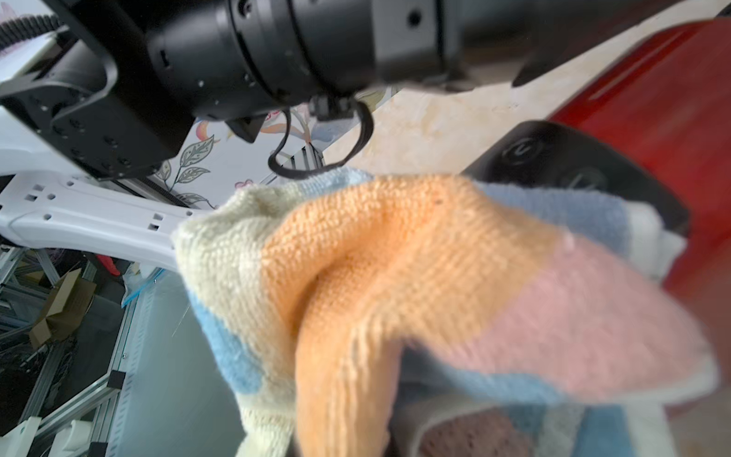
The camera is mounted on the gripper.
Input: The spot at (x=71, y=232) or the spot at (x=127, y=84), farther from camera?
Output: the spot at (x=71, y=232)
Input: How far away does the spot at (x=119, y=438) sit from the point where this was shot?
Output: 49.1 centimeters
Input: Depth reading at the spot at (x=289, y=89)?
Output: 11.0 centimeters
